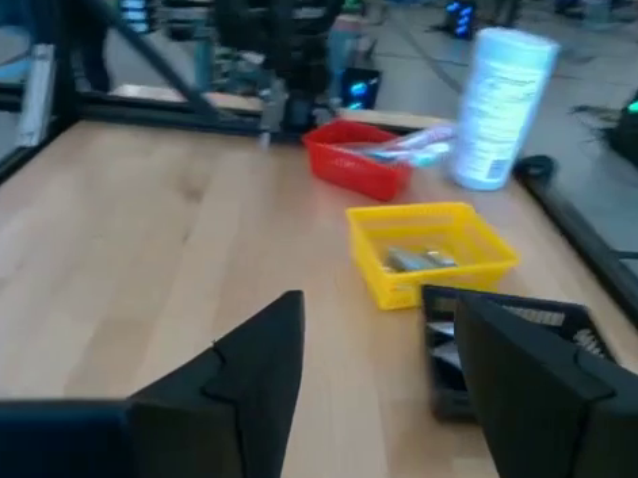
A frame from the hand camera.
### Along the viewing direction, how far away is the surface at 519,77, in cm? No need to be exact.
57 centimetres

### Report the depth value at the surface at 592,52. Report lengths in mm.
4661 millimetres

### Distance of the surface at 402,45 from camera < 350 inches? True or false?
true

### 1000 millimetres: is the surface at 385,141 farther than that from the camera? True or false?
false

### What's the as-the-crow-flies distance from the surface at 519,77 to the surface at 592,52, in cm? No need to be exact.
528 centimetres

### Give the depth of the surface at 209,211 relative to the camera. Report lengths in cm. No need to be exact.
54 centimetres

